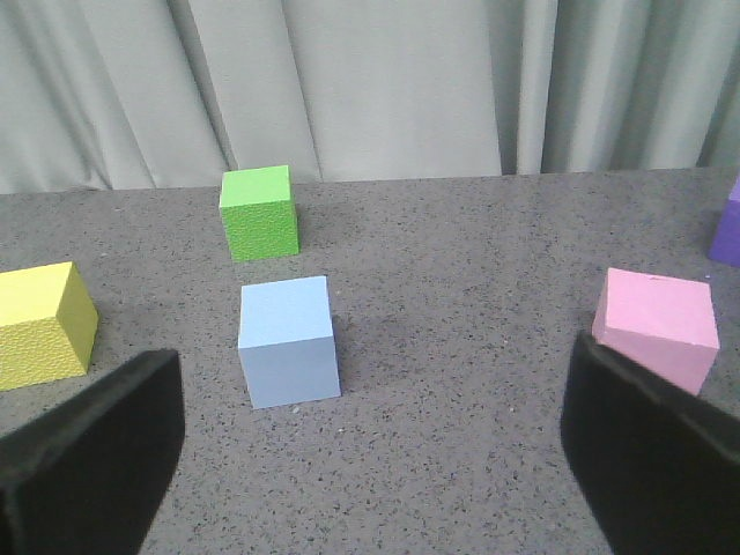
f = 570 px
Query: Setting something down next to the yellow cube seen at x=47, y=309 but not between the yellow cube seen at x=47, y=309 and the green cube seen at x=258, y=207, which side of the yellow cube seen at x=47, y=309 should it go, right or left?
a) left b) right
Result: a
Query: If the green cube seen at x=258, y=207 slid sideways at a constant speed, which way, left or right, would get it out of the photo sooner?
a) right b) left
Result: b
Query: Which side of the photo, top or bottom, should a crop start from so that the green cube seen at x=258, y=207 disappears before the yellow cube seen at x=47, y=309?
a) top b) bottom
Result: a
